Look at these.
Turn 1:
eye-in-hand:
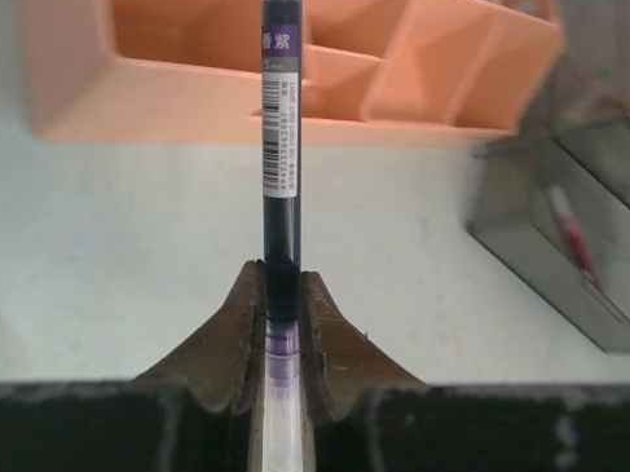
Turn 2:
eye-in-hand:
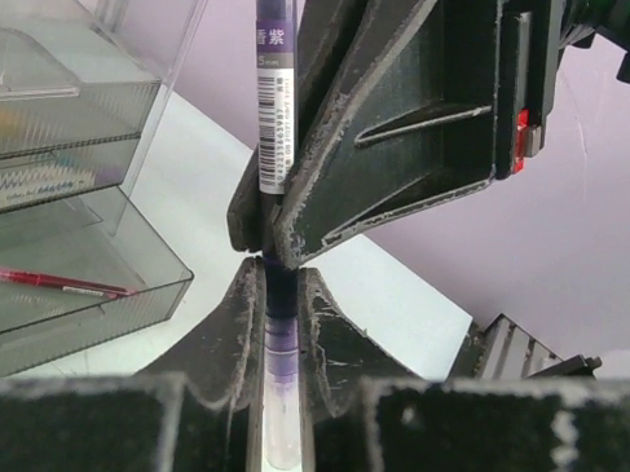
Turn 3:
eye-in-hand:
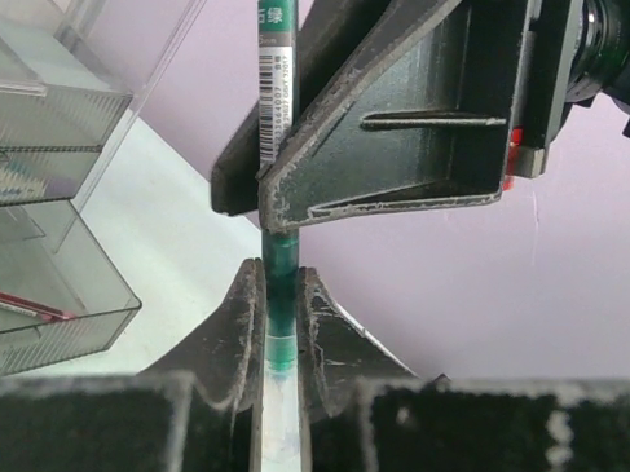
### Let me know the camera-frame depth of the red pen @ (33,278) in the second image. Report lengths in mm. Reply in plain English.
I'd say 403 mm.

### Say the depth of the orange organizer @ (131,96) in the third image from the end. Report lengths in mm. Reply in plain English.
Around 190 mm.

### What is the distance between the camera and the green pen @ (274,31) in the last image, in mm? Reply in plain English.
It's roughly 123 mm from the lens.

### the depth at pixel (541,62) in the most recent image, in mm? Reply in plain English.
Depth: 166 mm.

